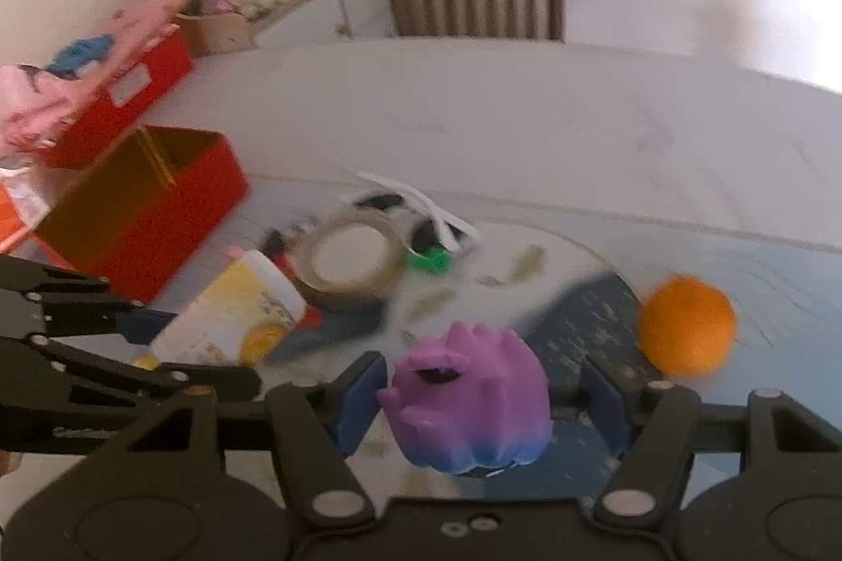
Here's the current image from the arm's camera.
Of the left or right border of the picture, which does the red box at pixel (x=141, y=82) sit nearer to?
left
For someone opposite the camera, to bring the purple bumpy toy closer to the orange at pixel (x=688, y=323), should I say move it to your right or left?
left
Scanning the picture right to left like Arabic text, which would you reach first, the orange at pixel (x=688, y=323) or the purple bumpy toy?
the orange
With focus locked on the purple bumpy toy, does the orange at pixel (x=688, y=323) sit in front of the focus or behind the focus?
behind the focus
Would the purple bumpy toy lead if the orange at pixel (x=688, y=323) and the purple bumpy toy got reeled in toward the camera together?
yes
